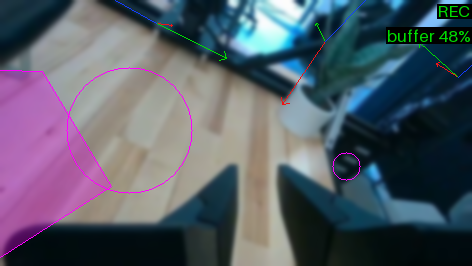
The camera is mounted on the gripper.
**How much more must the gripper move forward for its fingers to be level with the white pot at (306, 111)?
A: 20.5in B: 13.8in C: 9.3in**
B

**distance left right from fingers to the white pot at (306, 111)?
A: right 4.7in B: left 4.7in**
A

